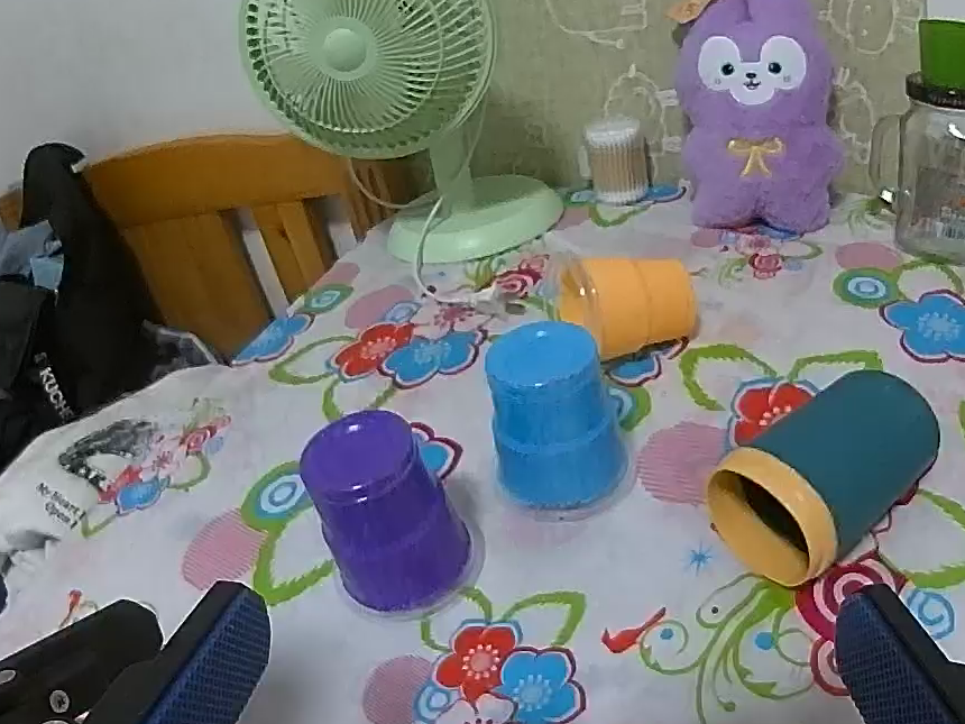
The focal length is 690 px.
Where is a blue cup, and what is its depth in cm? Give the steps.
Position in the image: (555, 417)
Opposite edges: (543, 321), (568, 511)
Size in the image = sqrt((568 - 543)^2 + (511 - 321)^2) = 192 px
Actual size ≈ 9.4 cm
Distance from the camera = focal length * actual size / size in the image = 690 * 9.4 / 192 = 33.8 cm
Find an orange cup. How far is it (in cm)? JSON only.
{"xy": [631, 304], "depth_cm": 40.9}
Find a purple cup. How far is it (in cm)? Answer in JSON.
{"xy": [394, 514], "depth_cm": 28.5}
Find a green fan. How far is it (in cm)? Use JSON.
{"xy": [376, 57], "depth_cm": 46.7}
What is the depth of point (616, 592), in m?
0.30
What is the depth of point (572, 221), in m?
0.64
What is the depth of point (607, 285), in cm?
40.4
